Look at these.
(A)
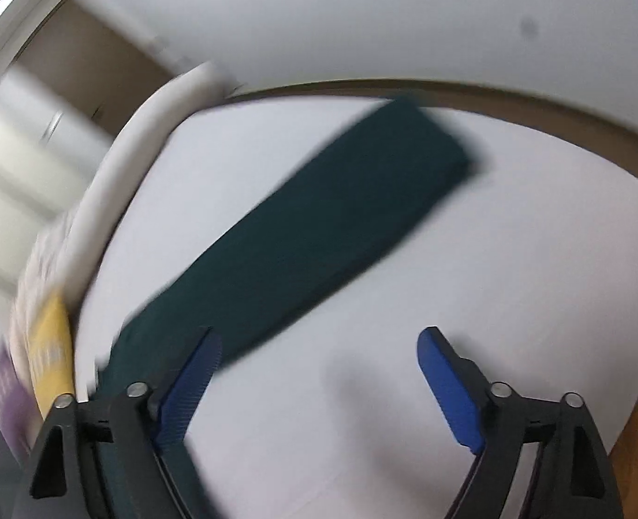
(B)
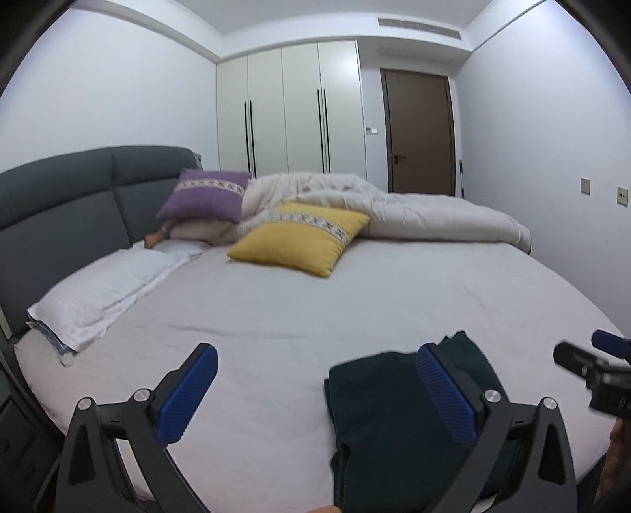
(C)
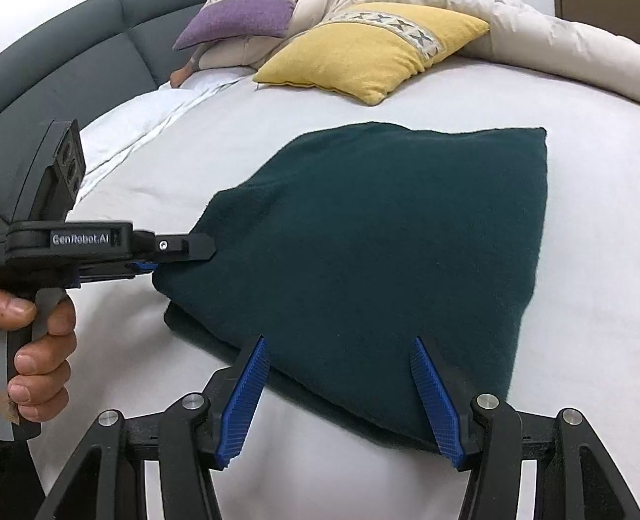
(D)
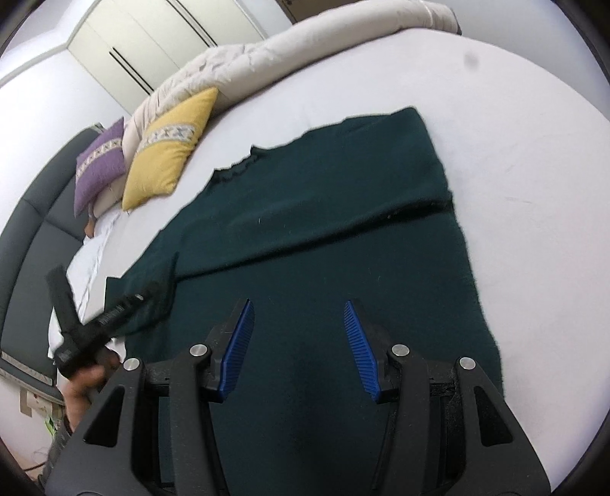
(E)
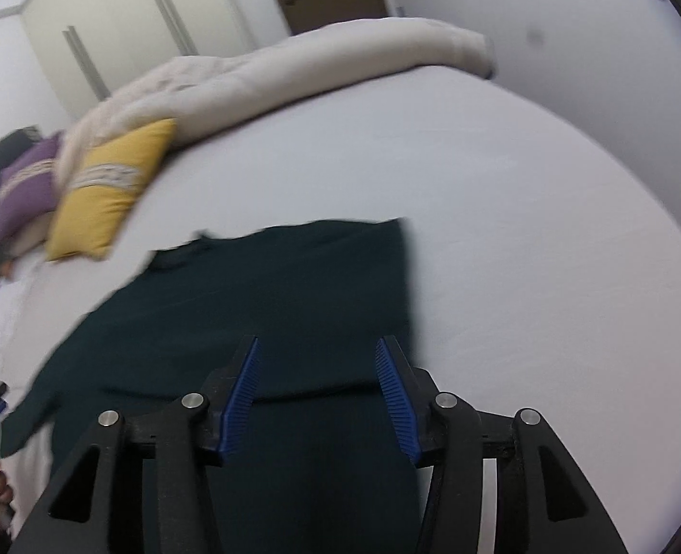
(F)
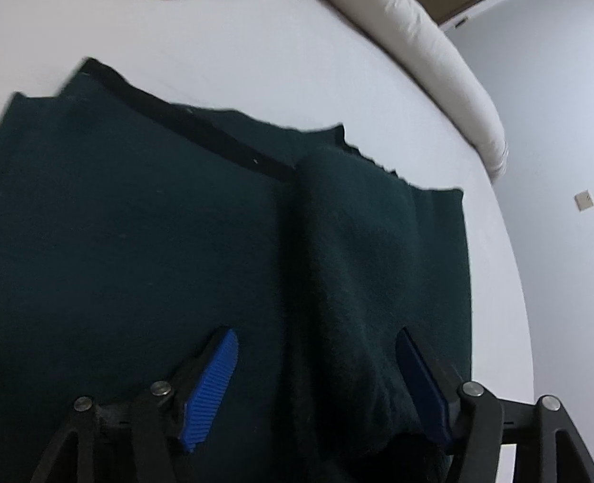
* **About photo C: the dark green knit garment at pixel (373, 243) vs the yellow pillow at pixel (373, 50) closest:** The dark green knit garment.
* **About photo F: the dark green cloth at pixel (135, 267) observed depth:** 9.9 centimetres.
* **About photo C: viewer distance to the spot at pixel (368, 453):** 11.9 centimetres.
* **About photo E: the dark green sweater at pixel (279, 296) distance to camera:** 21.5 centimetres.
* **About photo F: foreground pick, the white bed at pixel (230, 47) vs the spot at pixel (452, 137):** The white bed at pixel (230, 47).
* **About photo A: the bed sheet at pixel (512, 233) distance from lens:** 15.1 centimetres.
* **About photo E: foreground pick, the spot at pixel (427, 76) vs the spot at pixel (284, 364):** The spot at pixel (284, 364).
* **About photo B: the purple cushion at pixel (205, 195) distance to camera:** 93.0 centimetres.
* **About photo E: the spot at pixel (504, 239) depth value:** 19.7 centimetres.
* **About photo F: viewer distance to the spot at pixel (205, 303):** 11.2 centimetres.
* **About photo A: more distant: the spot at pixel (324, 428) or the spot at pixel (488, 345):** The spot at pixel (324, 428).
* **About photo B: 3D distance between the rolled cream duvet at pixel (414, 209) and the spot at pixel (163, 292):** 96.6 centimetres.
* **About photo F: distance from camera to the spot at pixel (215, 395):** 8.3 centimetres.
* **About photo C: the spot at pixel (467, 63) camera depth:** 48.6 centimetres.
